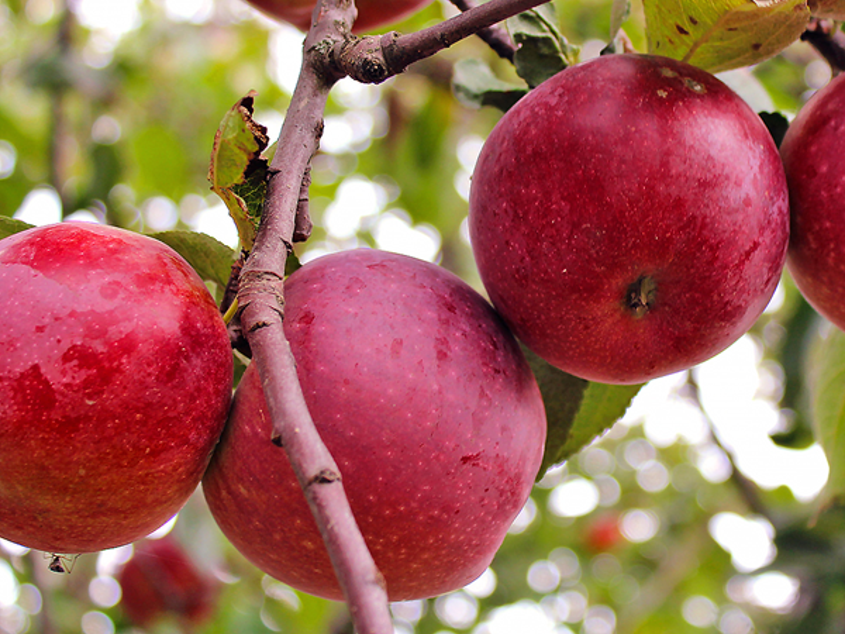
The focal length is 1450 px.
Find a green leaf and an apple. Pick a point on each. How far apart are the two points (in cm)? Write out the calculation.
Green leaf: at (714, 17), depth ≈ 35.4 cm
Apple: at (387, 427), depth ≈ 33.2 cm
Difference across the image ≈ 12.4 cm
Depth difference = 35.4 - 33.2 = 2.2 cm
Straight-line distance = √(difference across the image² + depth difference²) = √(12.4² + 2.2²) = 12.6 cm
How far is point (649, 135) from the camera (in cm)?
34.7
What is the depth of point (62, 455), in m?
0.319
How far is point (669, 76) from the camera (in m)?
0.359
